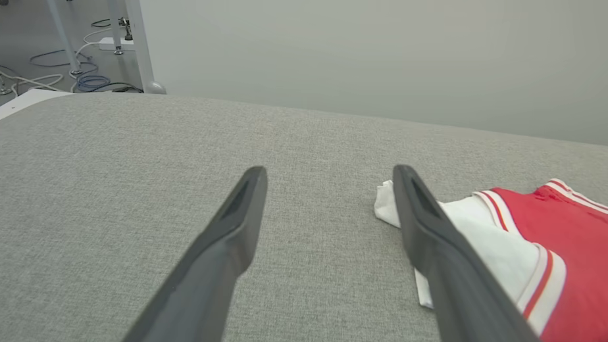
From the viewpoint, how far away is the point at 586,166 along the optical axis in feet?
1.143

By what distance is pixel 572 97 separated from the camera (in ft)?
1.847

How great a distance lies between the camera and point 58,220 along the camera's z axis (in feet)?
0.761

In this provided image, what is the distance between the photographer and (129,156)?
0.967 feet

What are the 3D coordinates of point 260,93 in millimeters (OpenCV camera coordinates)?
(-88, -161, 662)

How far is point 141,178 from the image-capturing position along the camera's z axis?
10.63 inches

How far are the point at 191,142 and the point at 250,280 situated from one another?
166mm

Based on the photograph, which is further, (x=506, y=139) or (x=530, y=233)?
(x=506, y=139)

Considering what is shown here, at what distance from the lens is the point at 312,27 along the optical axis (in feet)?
1.842

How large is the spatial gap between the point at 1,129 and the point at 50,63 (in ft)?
4.128

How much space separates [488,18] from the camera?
506mm

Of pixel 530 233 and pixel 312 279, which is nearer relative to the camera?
pixel 312 279

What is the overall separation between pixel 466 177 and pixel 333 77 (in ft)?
1.248

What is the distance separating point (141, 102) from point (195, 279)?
38.4cm

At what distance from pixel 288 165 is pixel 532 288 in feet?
0.656

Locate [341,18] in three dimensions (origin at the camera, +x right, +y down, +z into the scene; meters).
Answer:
(0.065, -0.268, 0.544)

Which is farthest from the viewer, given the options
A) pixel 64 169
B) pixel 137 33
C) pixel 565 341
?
pixel 137 33

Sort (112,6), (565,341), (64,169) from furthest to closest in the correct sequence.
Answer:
(112,6) > (64,169) > (565,341)

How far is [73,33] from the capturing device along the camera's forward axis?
158.6 centimetres

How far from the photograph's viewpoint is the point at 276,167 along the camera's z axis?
0.958ft

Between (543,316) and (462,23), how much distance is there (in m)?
0.498

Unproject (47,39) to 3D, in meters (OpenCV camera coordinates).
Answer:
(-1.213, -0.622, 1.491)

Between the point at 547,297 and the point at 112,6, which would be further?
the point at 112,6
